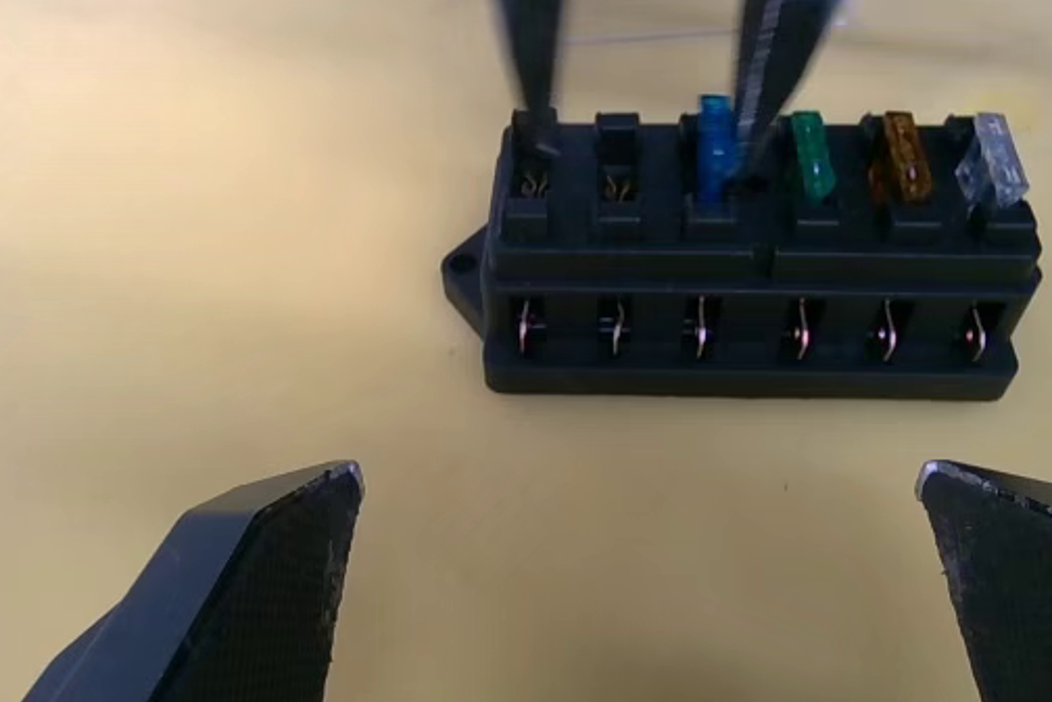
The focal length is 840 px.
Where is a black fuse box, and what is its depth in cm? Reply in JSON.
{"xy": [602, 281], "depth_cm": 15.1}
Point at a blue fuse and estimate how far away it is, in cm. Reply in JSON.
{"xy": [719, 153], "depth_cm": 14.7}
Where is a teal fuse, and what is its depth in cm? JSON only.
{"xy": [806, 124], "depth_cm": 15.0}
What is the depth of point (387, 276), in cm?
18.2
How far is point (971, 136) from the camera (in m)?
0.149
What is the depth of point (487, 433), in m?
0.159
